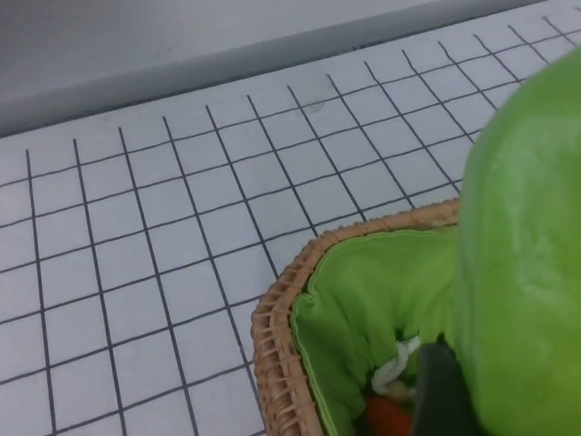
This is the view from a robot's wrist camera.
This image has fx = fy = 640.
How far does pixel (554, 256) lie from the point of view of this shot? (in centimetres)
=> Approximately 8.4 centimetres.
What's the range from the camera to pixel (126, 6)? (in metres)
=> Estimated at 0.764 metres.
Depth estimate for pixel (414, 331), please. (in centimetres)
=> It's 35.3 centimetres away.
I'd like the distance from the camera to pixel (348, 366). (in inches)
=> 13.2 inches, roughly.
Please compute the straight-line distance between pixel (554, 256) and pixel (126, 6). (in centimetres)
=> The distance is about 75.8 centimetres.
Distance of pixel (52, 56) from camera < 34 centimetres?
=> No.
